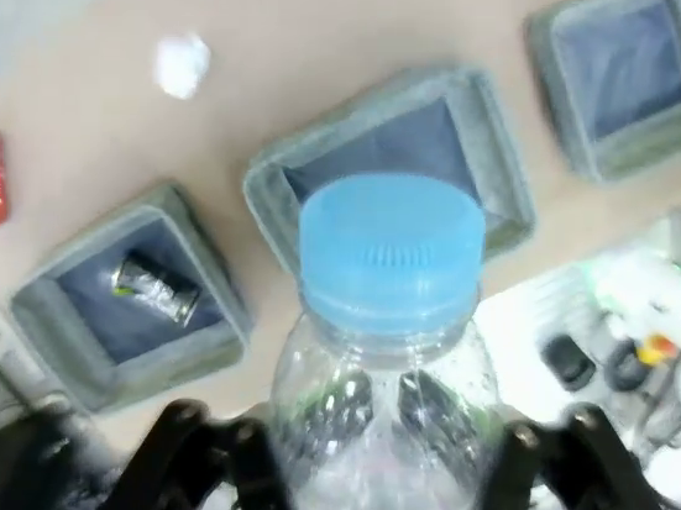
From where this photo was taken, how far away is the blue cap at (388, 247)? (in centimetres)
7.9 cm or so.
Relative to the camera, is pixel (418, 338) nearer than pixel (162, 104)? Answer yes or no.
yes
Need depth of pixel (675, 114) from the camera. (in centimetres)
Approximately 49.4 cm.
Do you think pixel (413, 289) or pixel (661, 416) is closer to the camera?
Pixel (413, 289).
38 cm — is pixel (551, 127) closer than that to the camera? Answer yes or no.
no
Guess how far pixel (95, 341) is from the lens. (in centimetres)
I'd say 54.3 cm.
